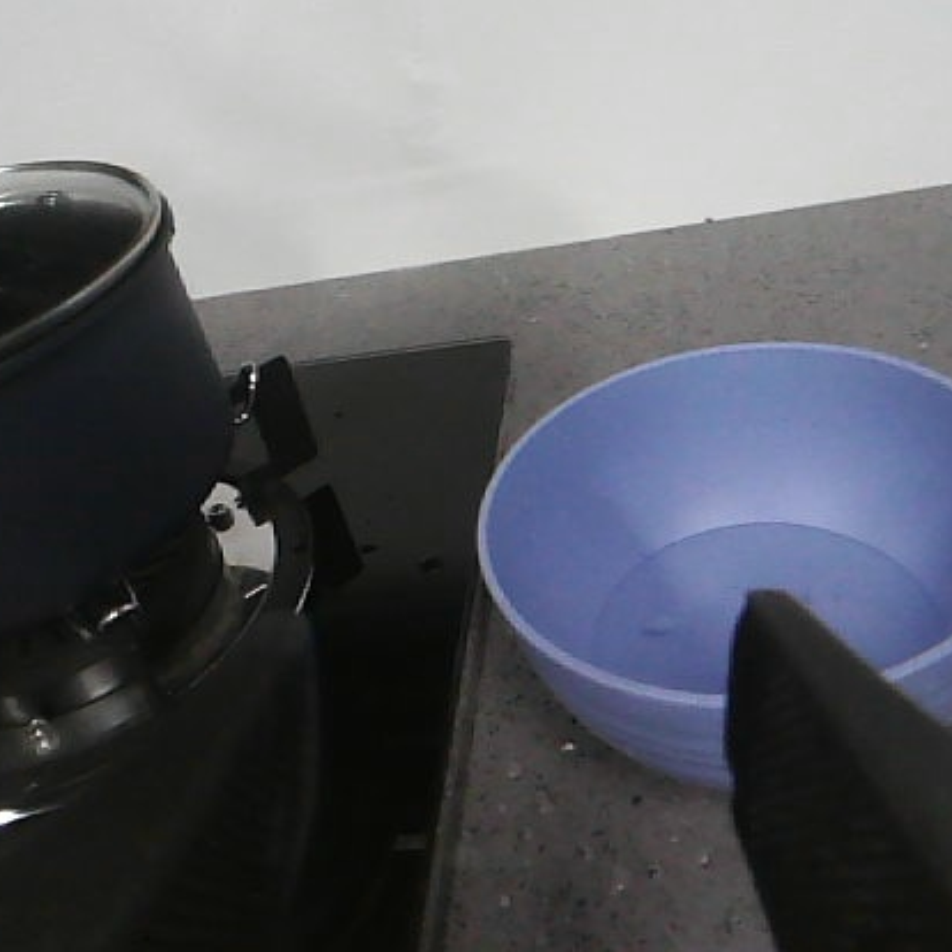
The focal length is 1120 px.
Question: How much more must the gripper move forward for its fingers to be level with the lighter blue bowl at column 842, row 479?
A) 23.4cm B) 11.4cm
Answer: A

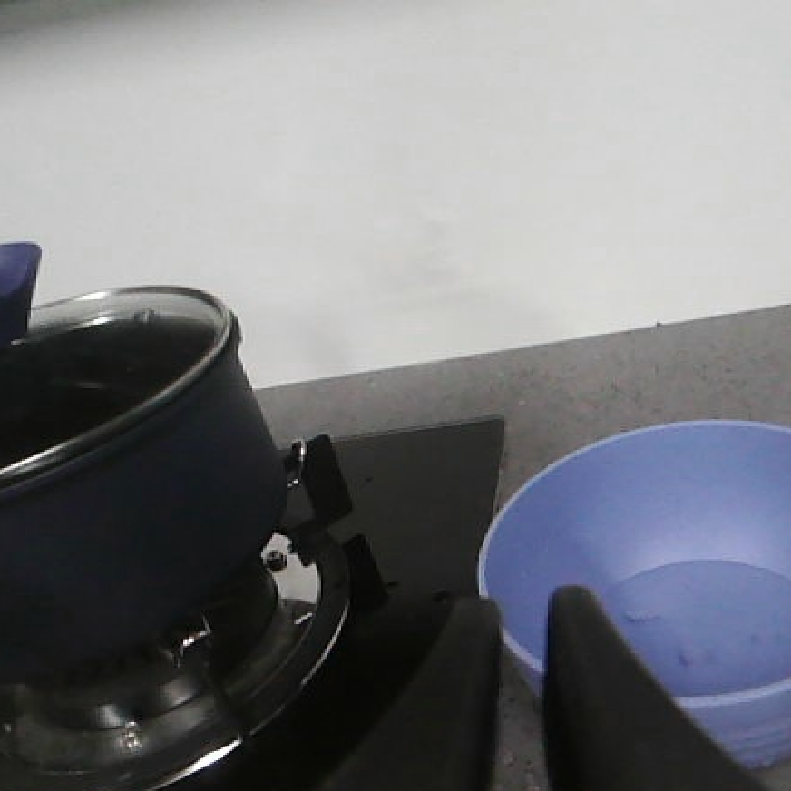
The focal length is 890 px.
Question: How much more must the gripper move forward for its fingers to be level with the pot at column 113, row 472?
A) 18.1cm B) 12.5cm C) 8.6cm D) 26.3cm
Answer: A

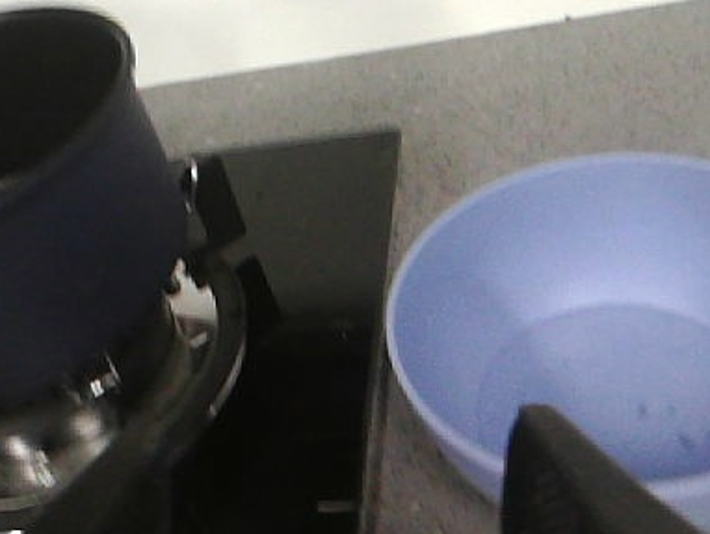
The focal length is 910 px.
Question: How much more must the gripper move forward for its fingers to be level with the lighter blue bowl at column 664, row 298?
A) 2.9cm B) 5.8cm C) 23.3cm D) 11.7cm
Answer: C

